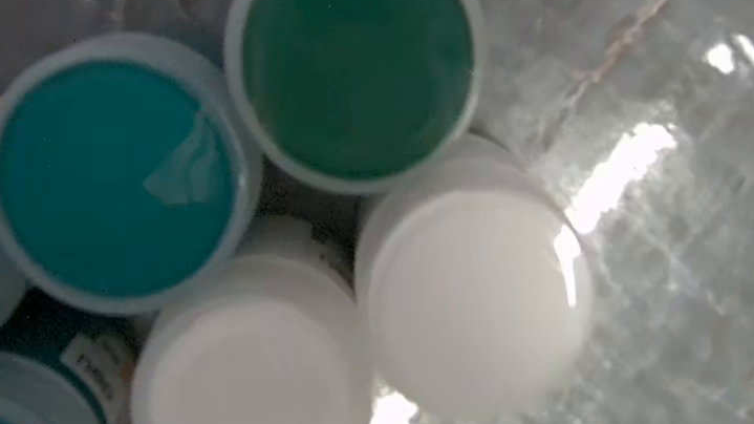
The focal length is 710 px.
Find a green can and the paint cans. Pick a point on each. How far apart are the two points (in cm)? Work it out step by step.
Green can: pixel (357, 53), depth ≈ 8.8 cm
Paint cans: pixel (119, 172), depth ≈ 8.8 cm
Difference in the image plane ≈ 3.3 cm
Depth difference = 8.8 - 8.8 = 0.0 cm
Straight-line distance = √(difference in the image plane² + depth difference²) = √(3.3² + 0.0²) = 3.3 cm
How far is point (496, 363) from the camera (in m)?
0.099
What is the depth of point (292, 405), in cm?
9.8
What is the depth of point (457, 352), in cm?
9.8
